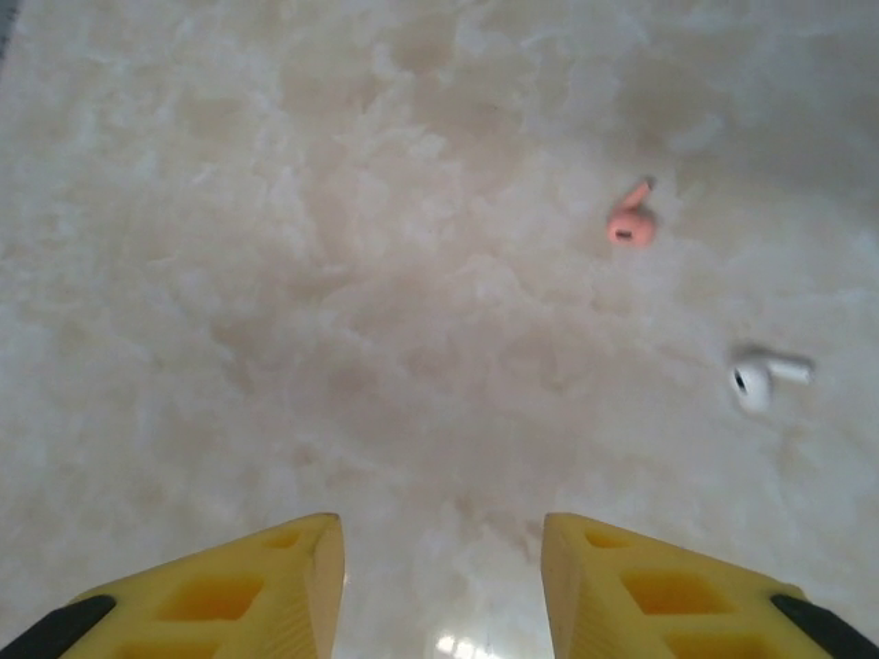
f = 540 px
<question>To place a caption next to the white earbud at (765, 378) inside the gap between the white earbud at (765, 378) and the gripper, should it sit to the left or right of the white earbud at (765, 378)?</question>
<answer>left</answer>
<question>If the loose coral earbud at (631, 218) started tipping sideways toward the white earbud at (765, 378), which side of the loose coral earbud at (631, 218), right or left as the camera sees it, would need a brace?</question>
<answer>right</answer>
<question>Scanning upward from the bottom edge of the image, which of the loose coral earbud at (631, 218) or the white earbud at (765, 378) do you hit first?</question>
<answer>the white earbud</answer>
<question>If only the right half of the picture were blacked out, would the loose coral earbud at (631, 218) be mostly blacked out too?</question>
<answer>yes</answer>
<question>Which has less clearance from the photo's top edge, the white earbud at (765, 378) or the loose coral earbud at (631, 218)?</question>
<answer>the loose coral earbud</answer>
